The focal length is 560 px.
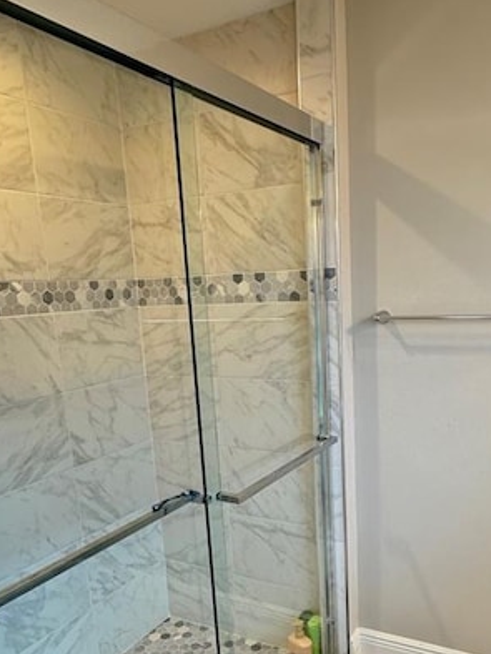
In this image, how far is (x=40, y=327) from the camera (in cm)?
192

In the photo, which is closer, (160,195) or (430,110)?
(430,110)

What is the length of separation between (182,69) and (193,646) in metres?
1.95

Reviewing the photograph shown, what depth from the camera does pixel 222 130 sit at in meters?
1.80

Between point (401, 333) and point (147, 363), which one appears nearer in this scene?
point (401, 333)

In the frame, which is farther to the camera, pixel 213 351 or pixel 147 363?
pixel 147 363

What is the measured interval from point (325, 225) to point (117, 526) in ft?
4.35

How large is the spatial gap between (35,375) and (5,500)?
408 mm

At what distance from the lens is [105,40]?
1.20 meters

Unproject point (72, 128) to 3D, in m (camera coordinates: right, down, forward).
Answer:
(-0.56, -0.64, 2.07)

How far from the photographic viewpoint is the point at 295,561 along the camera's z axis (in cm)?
195

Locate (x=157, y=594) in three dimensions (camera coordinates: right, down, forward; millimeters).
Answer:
(-361, 1129, 2226)

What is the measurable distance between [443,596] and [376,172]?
4.69 ft

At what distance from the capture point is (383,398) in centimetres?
183

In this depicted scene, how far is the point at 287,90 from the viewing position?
6.42 ft

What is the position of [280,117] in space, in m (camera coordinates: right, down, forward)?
(0.11, -0.58, 1.72)

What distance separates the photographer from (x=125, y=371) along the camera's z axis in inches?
87.2

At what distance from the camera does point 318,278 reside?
1.87 meters

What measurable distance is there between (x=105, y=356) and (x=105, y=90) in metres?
0.89

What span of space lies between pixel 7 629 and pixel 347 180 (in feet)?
5.84

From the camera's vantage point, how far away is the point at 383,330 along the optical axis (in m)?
1.82
